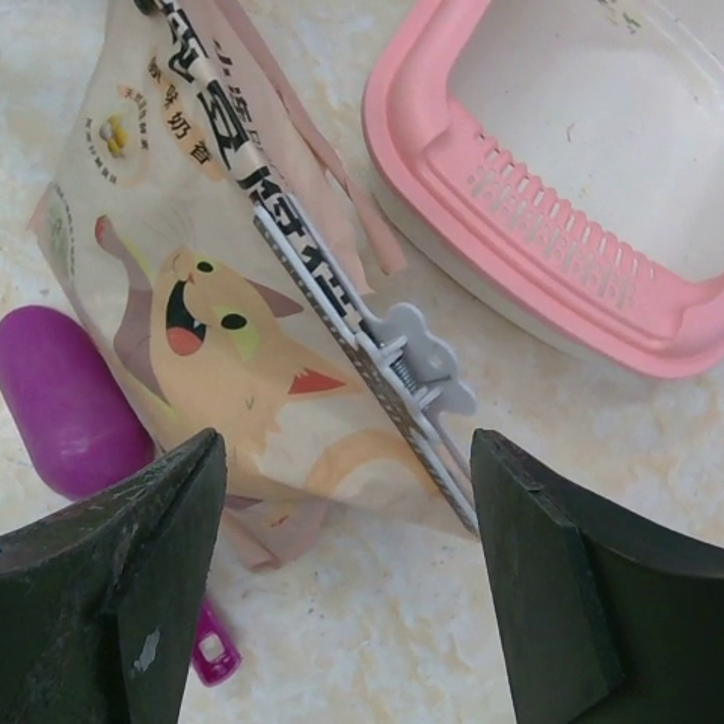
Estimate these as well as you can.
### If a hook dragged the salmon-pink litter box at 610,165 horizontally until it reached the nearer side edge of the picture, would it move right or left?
Right

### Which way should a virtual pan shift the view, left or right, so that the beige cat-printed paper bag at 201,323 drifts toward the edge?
Right

